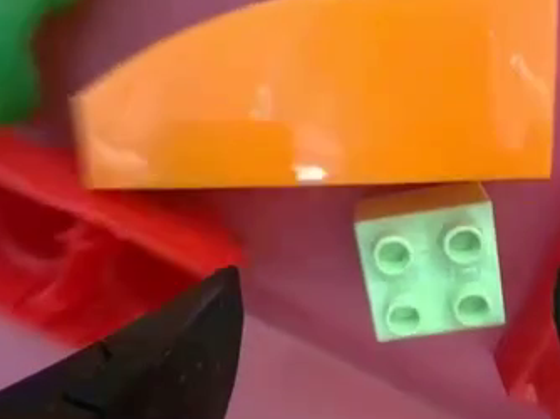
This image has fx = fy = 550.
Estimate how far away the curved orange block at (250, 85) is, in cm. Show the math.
Physical size ≈ 9.2 cm
Edge pixels: (84, 91), (553, 76)
Apparent size = √((553 - 84)² + (91 - 76)²) = 469 px
Distance from the camera = focal length · physical size / apparent size = 550 · 9.2 / 469 = 10.8 cm
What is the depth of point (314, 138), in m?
0.109
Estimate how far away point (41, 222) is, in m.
0.123
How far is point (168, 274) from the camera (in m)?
0.125
